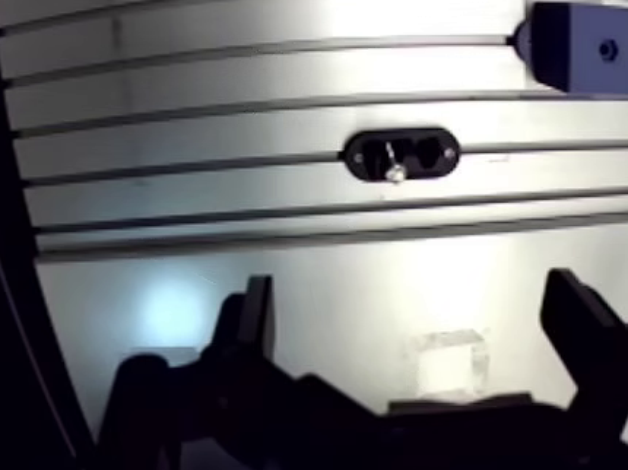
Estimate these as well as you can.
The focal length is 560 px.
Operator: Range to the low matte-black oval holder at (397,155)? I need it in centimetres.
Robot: about 48.1 cm
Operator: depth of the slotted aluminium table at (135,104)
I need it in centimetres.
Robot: about 47.4 cm
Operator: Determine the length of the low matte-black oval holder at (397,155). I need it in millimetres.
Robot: about 109 mm
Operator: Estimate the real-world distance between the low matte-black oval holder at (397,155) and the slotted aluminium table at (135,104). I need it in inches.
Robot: about 9.3 in
